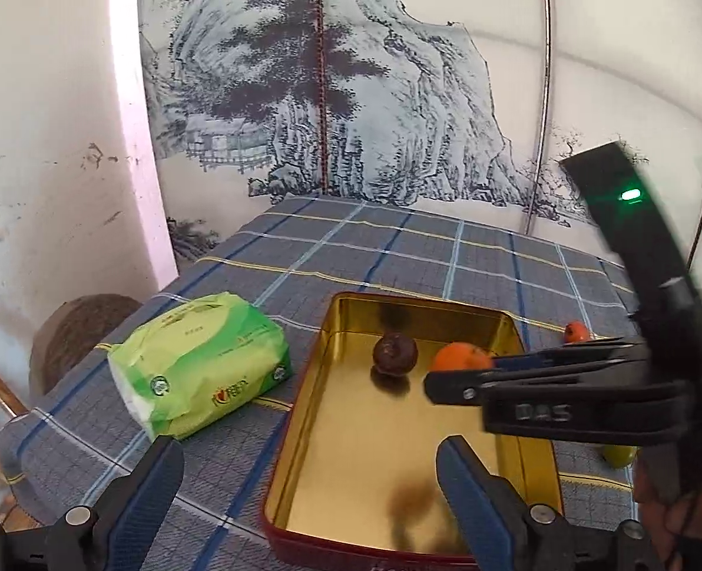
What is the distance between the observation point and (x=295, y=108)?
30.14 inches

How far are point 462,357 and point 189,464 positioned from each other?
0.664 feet

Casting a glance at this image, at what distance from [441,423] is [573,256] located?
1.773ft

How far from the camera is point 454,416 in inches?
11.05

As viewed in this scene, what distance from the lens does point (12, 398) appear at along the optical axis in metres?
0.405

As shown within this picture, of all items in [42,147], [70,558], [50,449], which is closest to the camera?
[70,558]

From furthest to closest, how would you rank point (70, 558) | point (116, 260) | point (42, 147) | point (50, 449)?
point (116, 260), point (42, 147), point (50, 449), point (70, 558)

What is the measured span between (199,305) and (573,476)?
34.9 cm

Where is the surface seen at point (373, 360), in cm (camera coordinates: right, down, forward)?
(2.1, 6.6, 31.8)

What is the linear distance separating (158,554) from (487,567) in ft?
0.679

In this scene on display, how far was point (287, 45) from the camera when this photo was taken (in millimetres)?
685

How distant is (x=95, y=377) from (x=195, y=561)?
0.222 meters

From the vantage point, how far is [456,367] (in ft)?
0.620

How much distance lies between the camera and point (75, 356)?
655mm

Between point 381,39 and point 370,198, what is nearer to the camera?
point 381,39

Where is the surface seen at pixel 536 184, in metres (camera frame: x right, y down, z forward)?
(0.435, -0.247, 0.749)

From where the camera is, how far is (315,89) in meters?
0.736

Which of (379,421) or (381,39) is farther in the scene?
(381,39)

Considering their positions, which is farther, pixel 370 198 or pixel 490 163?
pixel 370 198

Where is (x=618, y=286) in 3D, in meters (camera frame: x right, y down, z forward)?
(0.493, -0.020, 0.535)

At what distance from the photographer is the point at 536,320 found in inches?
16.29

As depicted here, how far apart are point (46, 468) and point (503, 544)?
0.322 meters

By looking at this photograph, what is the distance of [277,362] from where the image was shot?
11.07 inches
